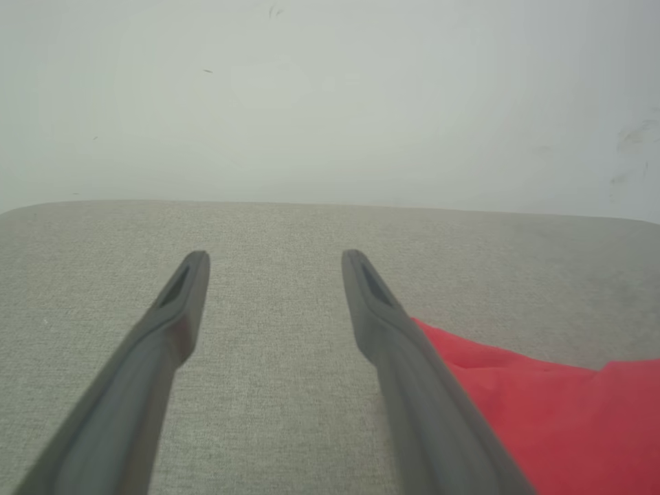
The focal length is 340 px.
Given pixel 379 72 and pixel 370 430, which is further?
pixel 379 72

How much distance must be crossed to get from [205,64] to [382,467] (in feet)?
1.916

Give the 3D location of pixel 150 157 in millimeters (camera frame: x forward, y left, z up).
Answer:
(588, 332, 169)

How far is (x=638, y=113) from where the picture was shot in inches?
27.03

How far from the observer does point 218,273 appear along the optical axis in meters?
0.317

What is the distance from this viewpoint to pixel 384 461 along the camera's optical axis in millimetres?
204

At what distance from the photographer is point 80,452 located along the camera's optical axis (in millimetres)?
50

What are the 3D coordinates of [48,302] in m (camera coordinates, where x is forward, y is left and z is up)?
(0.259, 0.239, -0.048)

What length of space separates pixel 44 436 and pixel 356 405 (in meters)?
0.189

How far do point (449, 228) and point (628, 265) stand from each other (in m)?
0.203

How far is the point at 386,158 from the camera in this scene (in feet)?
2.163

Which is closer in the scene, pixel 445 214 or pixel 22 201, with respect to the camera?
pixel 445 214

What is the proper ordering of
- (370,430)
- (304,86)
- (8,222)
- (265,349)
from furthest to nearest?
(304,86) → (8,222) → (265,349) → (370,430)

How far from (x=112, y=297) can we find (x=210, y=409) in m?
0.142

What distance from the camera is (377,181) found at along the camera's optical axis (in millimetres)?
683

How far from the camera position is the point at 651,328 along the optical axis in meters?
0.332

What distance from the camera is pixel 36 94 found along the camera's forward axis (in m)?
0.501
